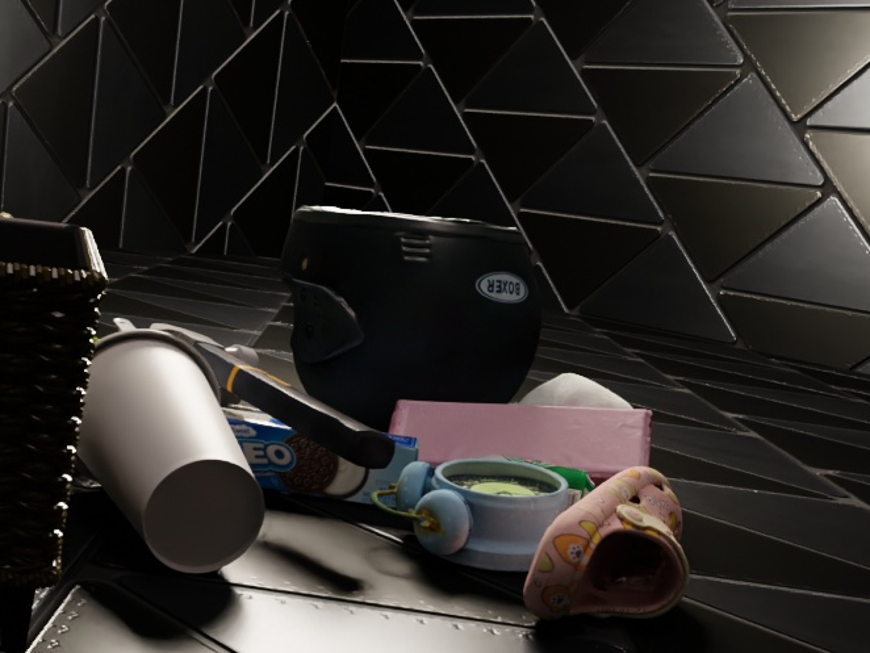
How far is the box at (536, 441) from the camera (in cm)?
107.9
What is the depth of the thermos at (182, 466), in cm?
86.9
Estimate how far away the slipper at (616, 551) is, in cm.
81.1
